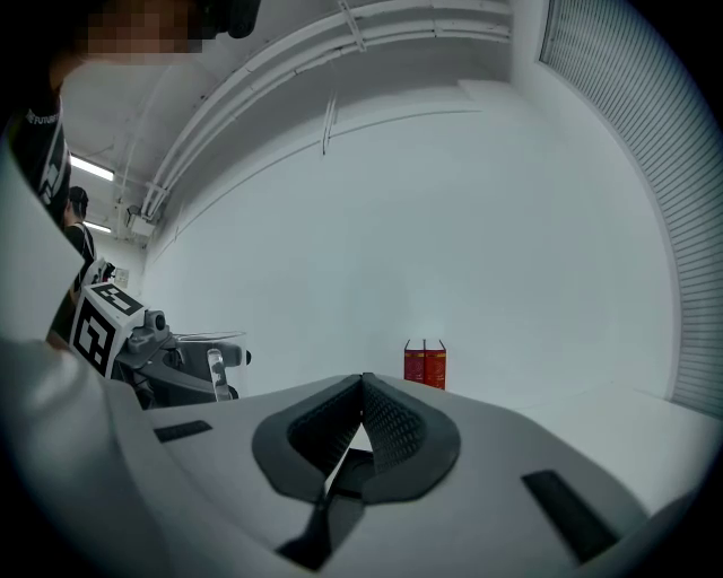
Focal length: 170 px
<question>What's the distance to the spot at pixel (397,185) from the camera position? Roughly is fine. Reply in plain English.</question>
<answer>Somewhere near 63 cm.</answer>
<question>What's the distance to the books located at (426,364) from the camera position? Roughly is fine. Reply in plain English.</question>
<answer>Somewhere near 37 cm.</answer>
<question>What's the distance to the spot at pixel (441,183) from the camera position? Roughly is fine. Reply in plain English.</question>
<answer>Somewhere near 57 cm.</answer>
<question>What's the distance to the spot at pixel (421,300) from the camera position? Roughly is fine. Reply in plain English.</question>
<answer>Somewhere near 55 cm.</answer>
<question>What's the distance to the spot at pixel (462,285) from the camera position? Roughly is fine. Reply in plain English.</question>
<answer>Somewhere near 51 cm.</answer>
